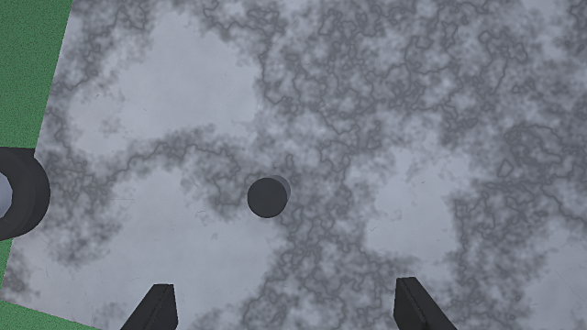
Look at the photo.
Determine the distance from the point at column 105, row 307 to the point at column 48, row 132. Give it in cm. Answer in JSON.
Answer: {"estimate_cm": 18.0}
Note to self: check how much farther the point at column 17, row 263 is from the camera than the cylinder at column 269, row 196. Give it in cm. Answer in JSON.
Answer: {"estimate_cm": 6.7}
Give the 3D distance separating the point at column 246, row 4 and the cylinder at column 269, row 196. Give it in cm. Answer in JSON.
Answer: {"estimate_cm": 18.7}
